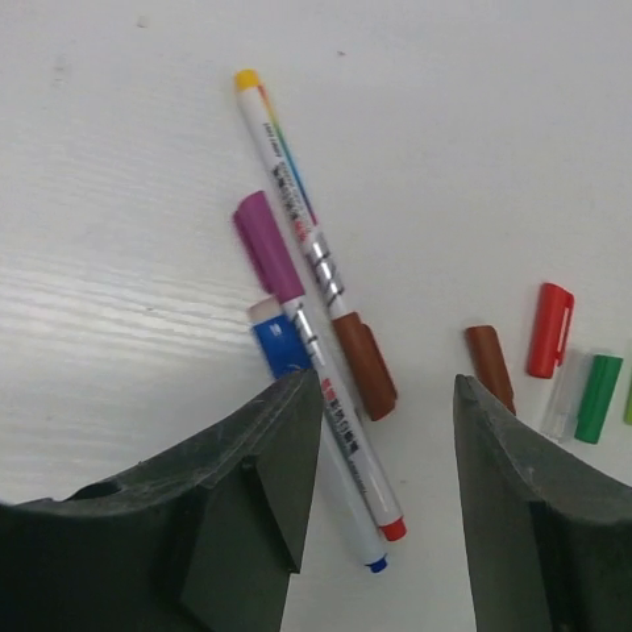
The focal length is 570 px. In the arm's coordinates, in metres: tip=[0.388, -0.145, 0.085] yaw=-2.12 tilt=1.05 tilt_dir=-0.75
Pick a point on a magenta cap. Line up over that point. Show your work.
Magenta cap: pixel (253, 217)
Going straight down, the gripper lands at: (331, 387)
Gap right in the picture ~ -0.032 m
Gap up in the picture ~ 0.061 m
Picture right, in the arm's axes = (cos(yaw), sin(yaw)) = (cos(-2.12), sin(-2.12)) = (-0.522, -0.853)
Picture up, in the arm's axes = (-sin(yaw), cos(yaw)) = (0.853, -0.522)
Move = gap right * picture right + gap up * picture up = -0.032 * (-0.522, -0.853) + 0.061 * (0.853, -0.522) = (0.069, -0.005) m
New position = tip + move = (0.388, -0.145) + (0.069, -0.005) = (0.457, -0.150) m
Length of the move = sqrt(0.069**2 + (-0.005)**2) = 0.069 m
Lined up to begin with (within 0.02 m)? 0.069 >= 0.02, so no
